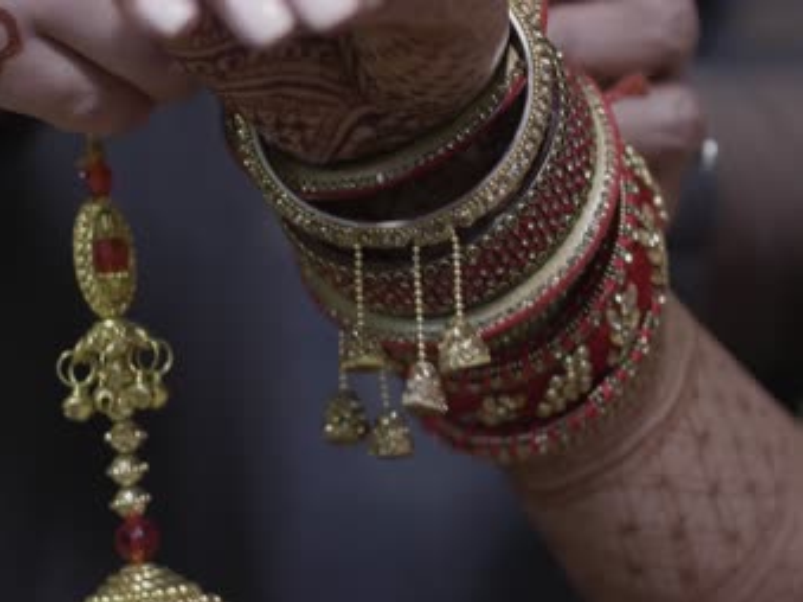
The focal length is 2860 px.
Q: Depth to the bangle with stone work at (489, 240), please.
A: approximately 58.0 centimeters
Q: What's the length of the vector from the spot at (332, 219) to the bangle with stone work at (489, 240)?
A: approximately 3.2 centimeters
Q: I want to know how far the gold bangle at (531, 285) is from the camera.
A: approximately 58.7 centimeters
